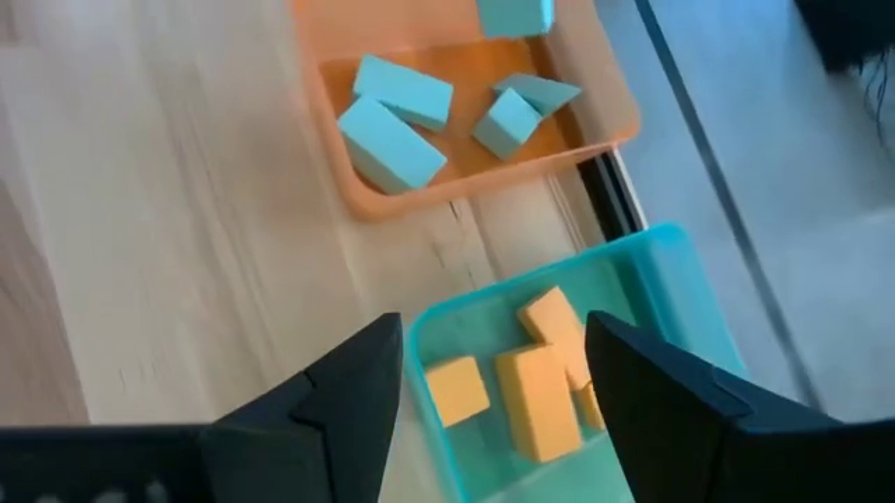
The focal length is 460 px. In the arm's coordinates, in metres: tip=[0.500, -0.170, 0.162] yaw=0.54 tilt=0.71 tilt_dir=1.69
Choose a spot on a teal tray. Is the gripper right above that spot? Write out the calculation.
Teal tray: at (671, 281)
Where the gripper would land: (377, 359)
Gap right in the image ≈ 0.205 m
Gap up in the image ≈ 0.058 m
Image right, in the arm's axes = (cos(yaw), sin(yaw)) = (cos(0.54), sin(0.54)) = (0.858, 0.514)
Image up, in the arm's axes = (-sin(yaw), cos(yaw)) = (-0.514, 0.858)
Move = gap right * image right + gap up * image up = 0.205 * (0.858, 0.514) + 0.058 * (-0.514, 0.858) = (0.146, 0.155) m
Target = tip + move = (0.500, -0.170) + (0.146, 0.155) = (0.646, -0.015) m
Distance to move = sqrt(0.146^2 + 0.155^2) = 0.213 m
Lined up (within 0.02 m)? 0.213 >= 0.02, so no
